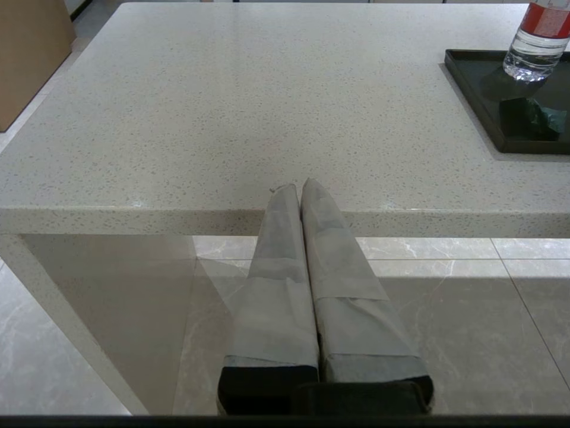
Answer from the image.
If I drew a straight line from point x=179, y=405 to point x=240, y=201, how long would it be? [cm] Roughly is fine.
Close to 91 centimetres.
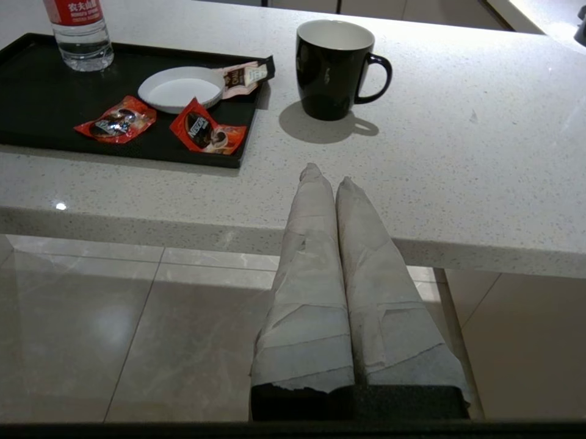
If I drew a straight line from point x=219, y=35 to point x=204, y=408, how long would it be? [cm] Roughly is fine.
Close to 90 centimetres.
